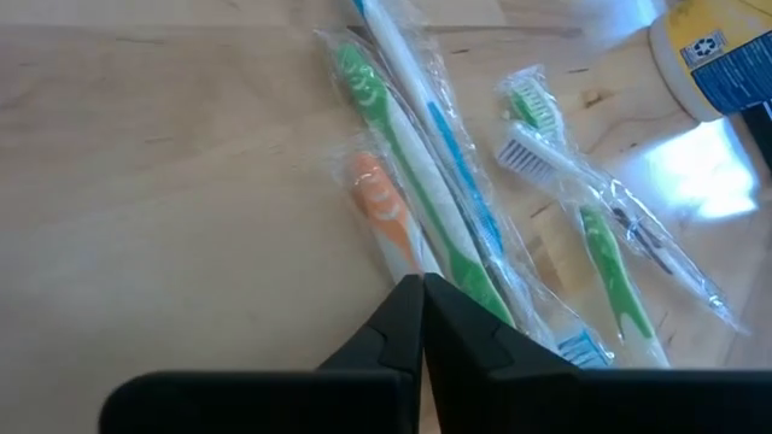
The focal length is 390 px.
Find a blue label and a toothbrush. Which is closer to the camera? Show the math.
Blue label: at (732, 80), depth ≈ 29.9 cm
Toothbrush: at (381, 205), depth ≈ 12.1 cm
Depths: 12.1 < 29.9
Closer to the camera: toothbrush
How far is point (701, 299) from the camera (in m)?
0.235
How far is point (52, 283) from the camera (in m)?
0.076
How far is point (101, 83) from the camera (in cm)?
9.0
